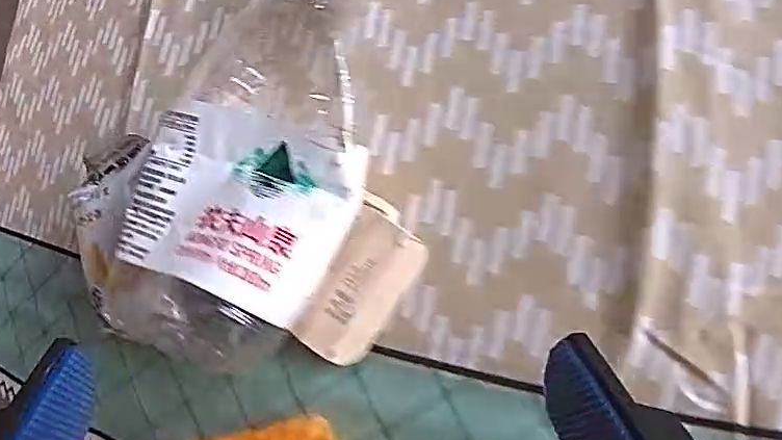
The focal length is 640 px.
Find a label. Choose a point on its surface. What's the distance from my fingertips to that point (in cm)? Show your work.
Where the fingertips would meet: pixel (318, 358), depth: about 12.9 cm
Label: pixel (244, 206), depth: about 21.1 cm
Forward = object depth - fingertip depth = 21.1 - 12.9 = 8.2 cm
Right of the fingertips: about -2.4 cm
Down from the fingertips: about -2.8 cm
Distance = sqrt(forward^2 + right^2 + down^2) = sqrt(8.2^2 + (-2.4)^2 + (-2.8)^2) = 9.0 cm
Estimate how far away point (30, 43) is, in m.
0.383
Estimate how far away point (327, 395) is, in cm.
23.1
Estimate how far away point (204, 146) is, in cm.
22.9
